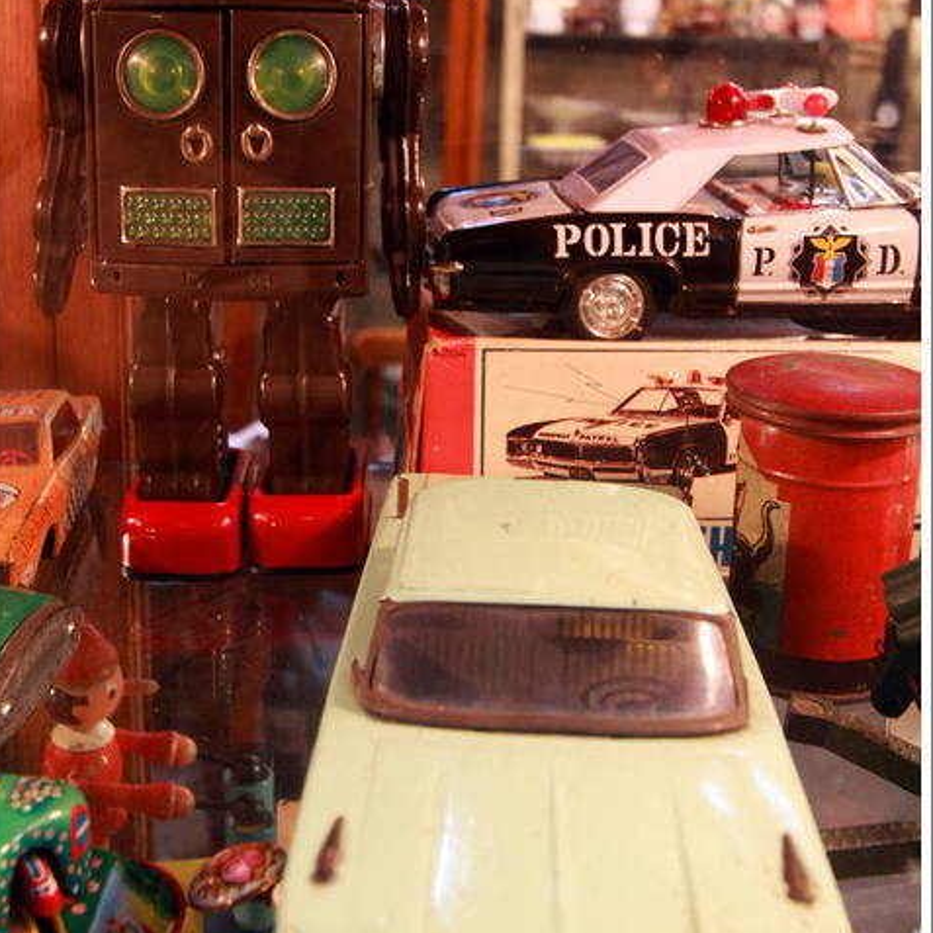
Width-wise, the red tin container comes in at 6.2 centimeters.
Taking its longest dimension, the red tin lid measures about 6.7 centimeters.
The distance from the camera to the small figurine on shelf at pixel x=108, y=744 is 69.2 centimeters.
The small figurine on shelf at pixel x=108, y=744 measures 4.7 centimeters across.
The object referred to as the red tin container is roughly 11.4 centimeters long.
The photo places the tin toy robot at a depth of 76.6 centimeters.
